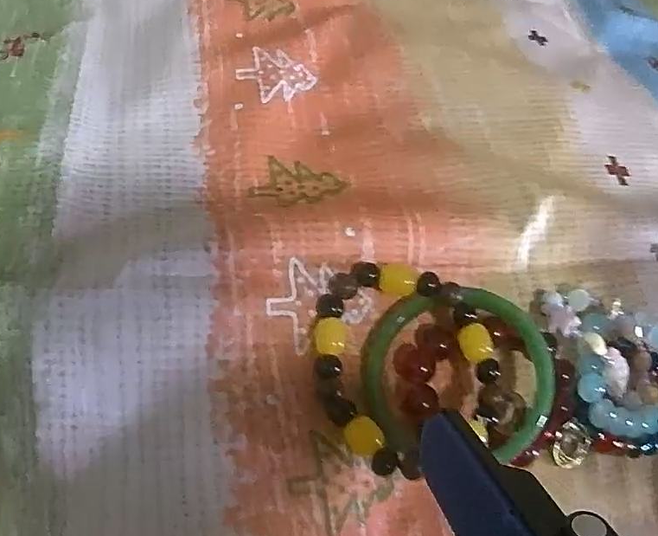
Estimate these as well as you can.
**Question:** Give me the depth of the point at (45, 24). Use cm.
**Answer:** Approx. 25.3 centimetres.

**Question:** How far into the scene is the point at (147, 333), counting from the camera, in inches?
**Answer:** Approx. 7.0 inches.

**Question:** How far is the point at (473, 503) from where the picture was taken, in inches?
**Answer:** Approx. 3.6 inches.

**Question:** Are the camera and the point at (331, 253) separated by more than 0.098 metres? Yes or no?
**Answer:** Yes.

